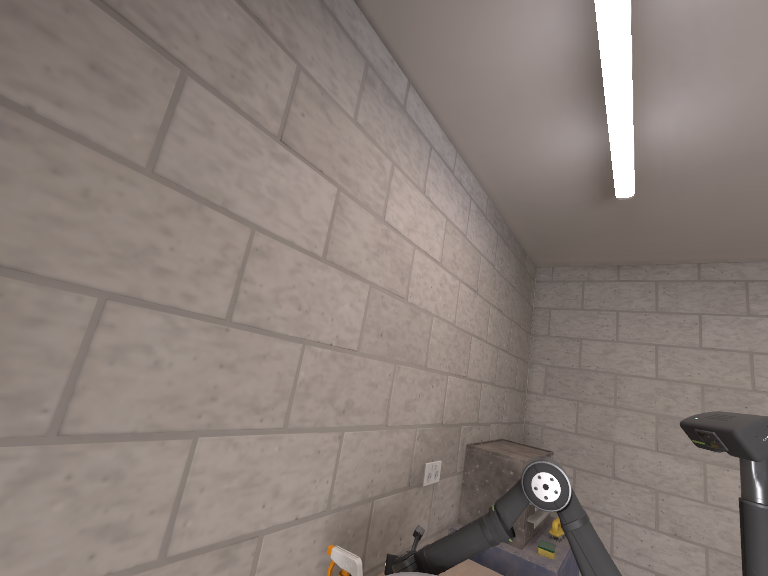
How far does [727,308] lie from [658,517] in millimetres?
1361

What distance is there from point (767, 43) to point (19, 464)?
1.91 m

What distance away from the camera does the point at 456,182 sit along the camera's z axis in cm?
168.9

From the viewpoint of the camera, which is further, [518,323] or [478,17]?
[518,323]

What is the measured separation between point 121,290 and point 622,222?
93.12 inches

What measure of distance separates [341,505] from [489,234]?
1.57m

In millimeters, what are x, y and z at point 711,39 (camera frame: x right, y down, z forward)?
(931, -706, 1015)

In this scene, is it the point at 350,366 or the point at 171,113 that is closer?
the point at 171,113

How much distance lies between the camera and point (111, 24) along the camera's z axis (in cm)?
58.9

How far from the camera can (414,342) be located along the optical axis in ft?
4.56

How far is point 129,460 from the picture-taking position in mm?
615

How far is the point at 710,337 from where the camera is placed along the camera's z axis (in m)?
2.26

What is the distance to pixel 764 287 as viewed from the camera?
218.7 centimetres

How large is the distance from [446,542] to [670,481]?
215.6 centimetres

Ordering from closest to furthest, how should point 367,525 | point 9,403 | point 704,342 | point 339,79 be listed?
point 9,403 < point 339,79 < point 367,525 < point 704,342

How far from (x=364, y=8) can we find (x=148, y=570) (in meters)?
1.49

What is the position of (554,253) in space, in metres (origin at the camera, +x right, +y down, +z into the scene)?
(1.270, -0.257, 2.659)

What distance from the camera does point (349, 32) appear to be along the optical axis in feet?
3.50

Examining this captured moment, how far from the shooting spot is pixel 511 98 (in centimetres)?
133.9

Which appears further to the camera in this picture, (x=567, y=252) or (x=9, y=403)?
(x=567, y=252)

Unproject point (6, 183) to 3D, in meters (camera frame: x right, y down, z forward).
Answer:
(-0.521, -0.144, 0.493)

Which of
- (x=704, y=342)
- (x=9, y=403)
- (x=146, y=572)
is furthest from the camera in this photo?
(x=704, y=342)

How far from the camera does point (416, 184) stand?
1.39 metres
